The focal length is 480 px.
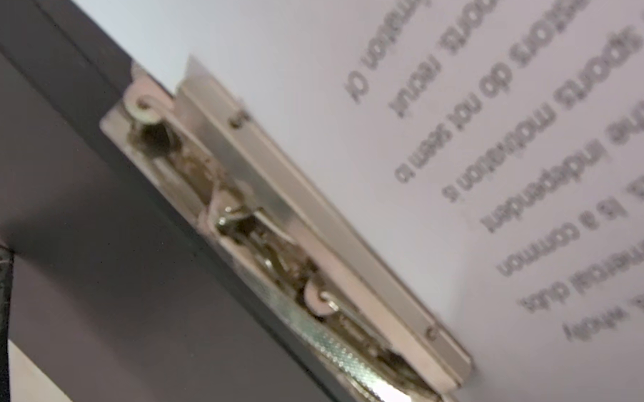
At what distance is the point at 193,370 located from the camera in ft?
0.570

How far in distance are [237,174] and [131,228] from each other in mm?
61

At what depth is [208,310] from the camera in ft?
0.465

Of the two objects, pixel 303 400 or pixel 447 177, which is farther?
pixel 303 400

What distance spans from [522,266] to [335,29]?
0.039 metres

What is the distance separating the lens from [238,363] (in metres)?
0.148

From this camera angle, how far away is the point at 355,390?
4.38 inches

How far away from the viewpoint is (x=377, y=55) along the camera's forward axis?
0.061 metres

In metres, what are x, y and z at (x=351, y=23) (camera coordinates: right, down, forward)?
(0.004, -0.021, 0.061)

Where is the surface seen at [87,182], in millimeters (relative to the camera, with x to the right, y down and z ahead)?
(-55, -5, 142)

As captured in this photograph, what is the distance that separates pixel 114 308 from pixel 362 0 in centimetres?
15.7

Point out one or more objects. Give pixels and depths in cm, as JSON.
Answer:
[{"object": "metal fastener strip", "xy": [295, 239], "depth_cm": 9.0}]

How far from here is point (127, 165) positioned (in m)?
0.123

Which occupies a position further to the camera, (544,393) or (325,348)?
(325,348)

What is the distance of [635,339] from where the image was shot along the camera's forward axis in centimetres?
5.6

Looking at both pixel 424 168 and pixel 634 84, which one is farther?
pixel 424 168

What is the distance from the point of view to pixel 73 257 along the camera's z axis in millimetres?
184
